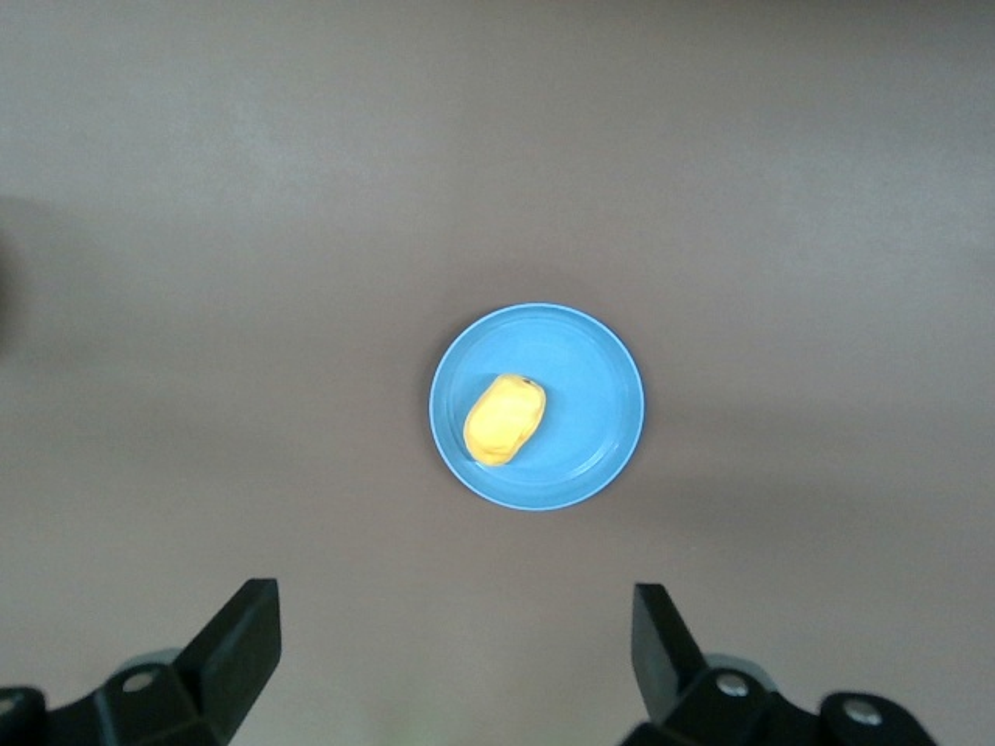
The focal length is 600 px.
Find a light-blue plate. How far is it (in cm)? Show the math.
Pixel: (548, 342)
Edge pixels: (429, 407), (642, 407)
Apparent size = 642 - 429 = 213 px
Real size ~ 19.8 cm
Distance = focal length * real size / apparent size = 600 * 19.8 / 213 = 55.8 cm
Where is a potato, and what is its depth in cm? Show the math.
Pixel: (506, 415)
Edge pixels: (473, 457), (534, 381)
Apparent size = sqrt((534 - 473)**2 + (457 - 381)**2) = 97 px
Real size ~ 8.9 cm
Distance = focal length * real size / apparent size = 600 * 8.9 / 97 = 55.1 cm
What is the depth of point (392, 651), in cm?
63.2
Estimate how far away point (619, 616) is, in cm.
61.9
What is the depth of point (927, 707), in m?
0.630
